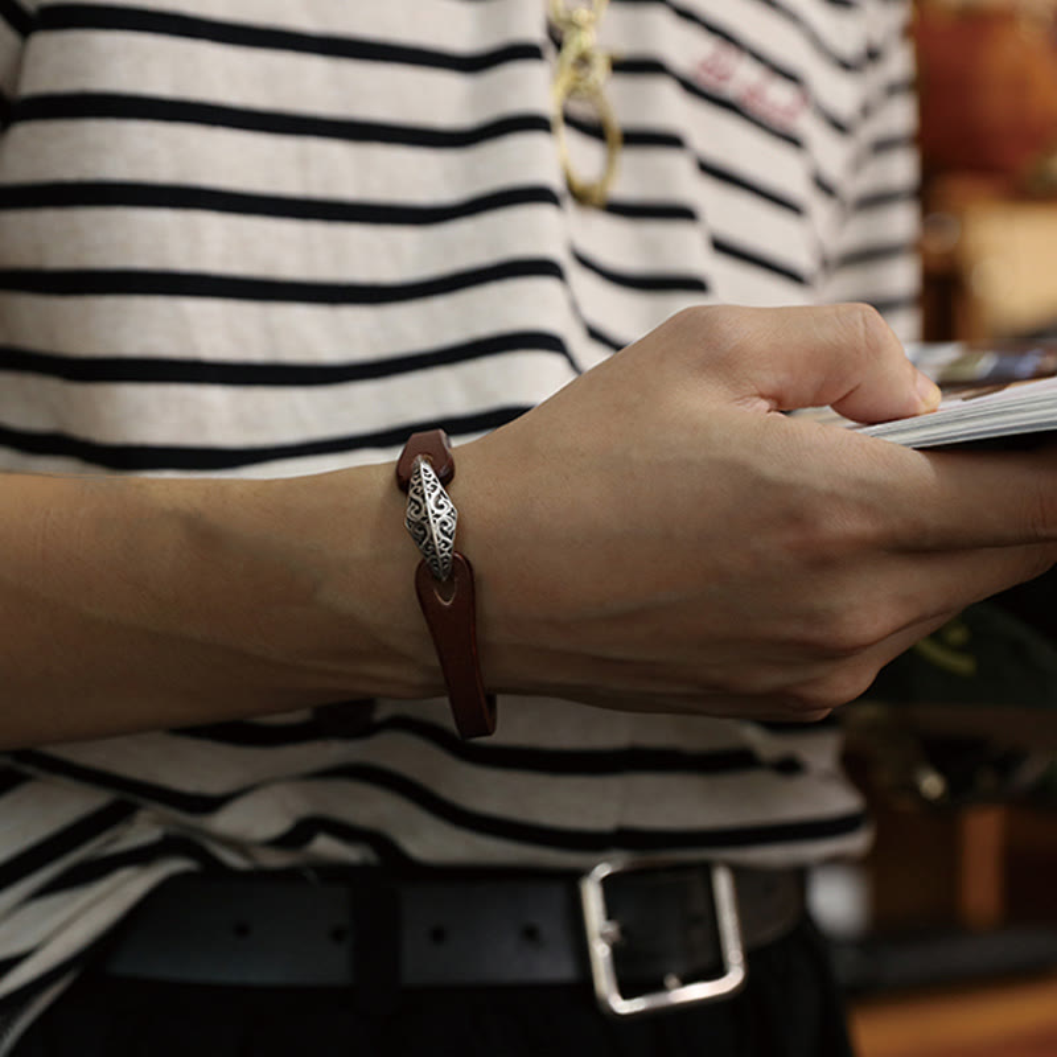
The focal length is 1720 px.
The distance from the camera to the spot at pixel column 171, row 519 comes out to 397 millimetres.
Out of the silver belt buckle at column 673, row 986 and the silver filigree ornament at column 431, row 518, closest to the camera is the silver filigree ornament.
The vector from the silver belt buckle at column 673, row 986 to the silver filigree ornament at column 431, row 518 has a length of 176 millimetres.
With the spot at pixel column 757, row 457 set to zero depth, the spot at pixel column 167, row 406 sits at 74 millimetres.
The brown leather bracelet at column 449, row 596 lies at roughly 379 millimetres from the camera.
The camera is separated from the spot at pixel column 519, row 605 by 383 millimetres.
